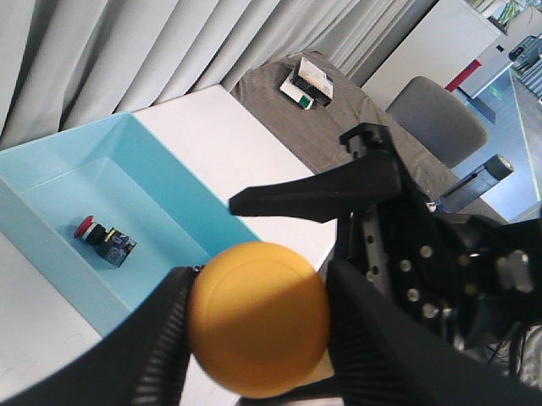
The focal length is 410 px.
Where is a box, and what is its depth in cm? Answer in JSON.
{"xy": [106, 168], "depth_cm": 68.7}
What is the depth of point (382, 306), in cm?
9.0
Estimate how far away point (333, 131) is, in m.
1.247
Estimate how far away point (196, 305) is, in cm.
10.4
